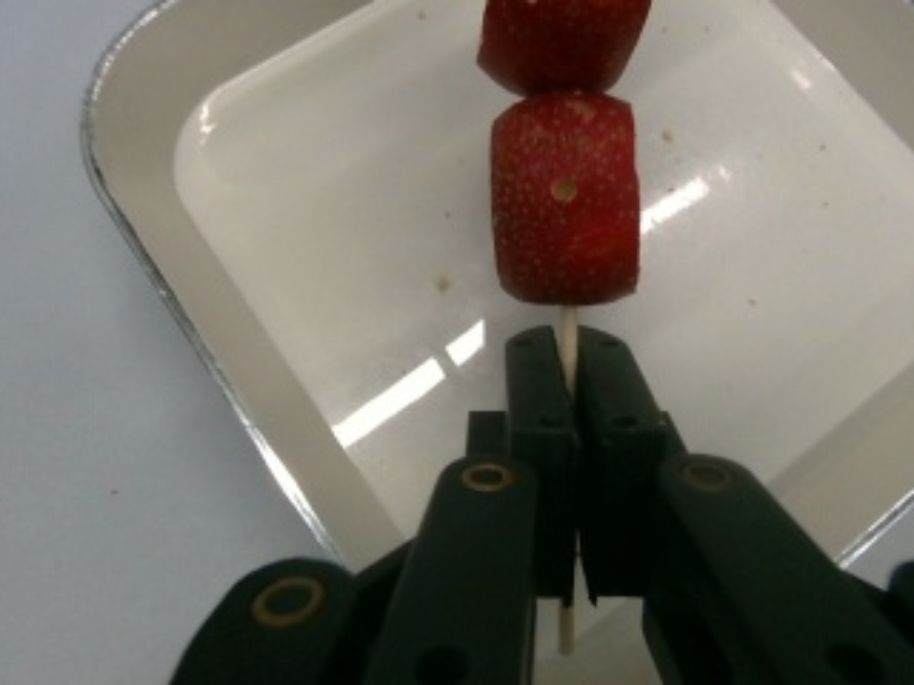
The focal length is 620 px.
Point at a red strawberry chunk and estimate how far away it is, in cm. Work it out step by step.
Pixel: (566, 184)
Opposite edges: (565, 92), (565, 303)
Span in the image = 303 - 92 = 211 px
Physical span ≈ 2.7 cm
Distance from the camera = focal length × physical span / span in the image = 620 × 2.7 / 211 = 7.9 cm
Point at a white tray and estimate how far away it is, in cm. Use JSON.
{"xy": [861, 306], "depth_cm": 12.5}
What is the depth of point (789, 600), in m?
0.052
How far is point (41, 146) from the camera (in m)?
0.127
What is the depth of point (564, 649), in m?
0.085
